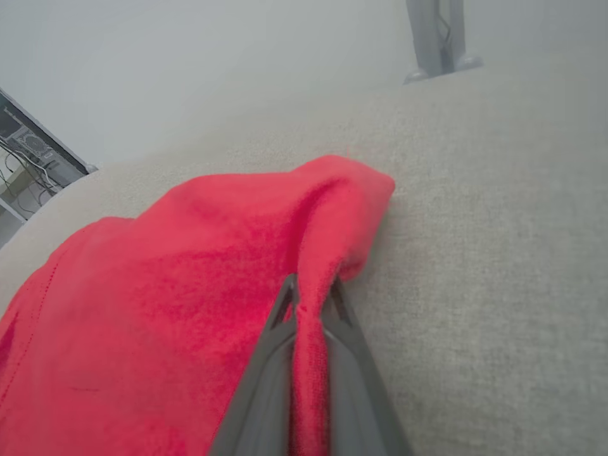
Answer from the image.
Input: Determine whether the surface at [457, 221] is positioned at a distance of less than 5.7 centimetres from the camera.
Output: no
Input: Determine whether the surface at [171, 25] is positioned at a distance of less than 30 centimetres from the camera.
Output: no
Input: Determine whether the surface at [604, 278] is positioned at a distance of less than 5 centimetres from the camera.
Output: no
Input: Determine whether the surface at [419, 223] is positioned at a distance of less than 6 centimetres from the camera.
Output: no
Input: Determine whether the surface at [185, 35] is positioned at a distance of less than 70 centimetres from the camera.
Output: yes
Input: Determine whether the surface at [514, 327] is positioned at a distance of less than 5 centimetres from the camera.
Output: no
